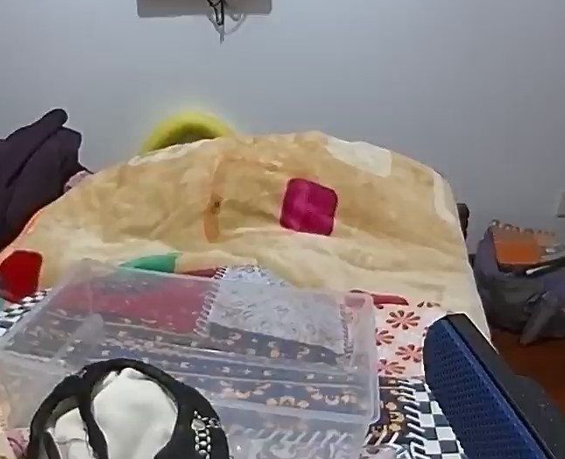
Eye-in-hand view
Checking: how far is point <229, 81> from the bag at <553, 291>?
3.7 ft
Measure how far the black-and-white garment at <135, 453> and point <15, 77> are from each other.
5.6 ft
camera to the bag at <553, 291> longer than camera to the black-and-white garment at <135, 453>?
yes
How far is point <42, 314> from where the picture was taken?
1.3 ft
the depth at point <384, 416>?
1.4 ft
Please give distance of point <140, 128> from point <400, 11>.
3.0 ft
